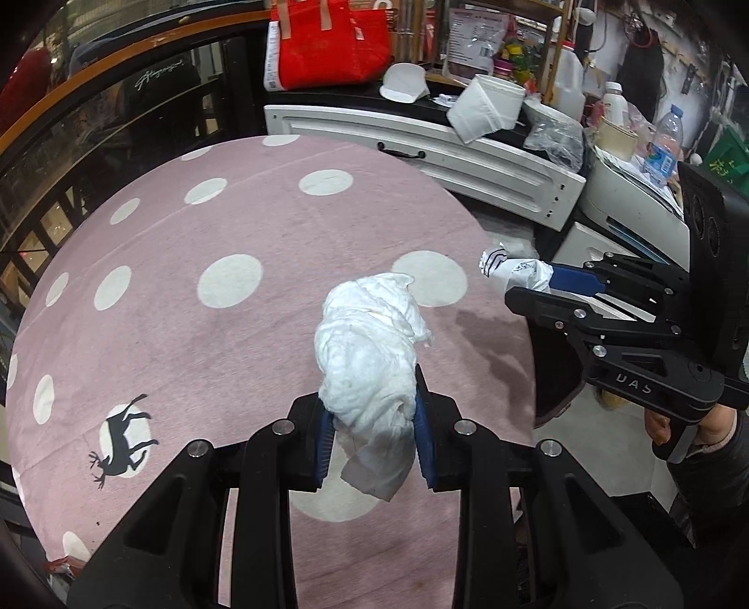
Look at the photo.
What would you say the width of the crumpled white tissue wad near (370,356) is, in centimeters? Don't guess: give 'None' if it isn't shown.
3.3
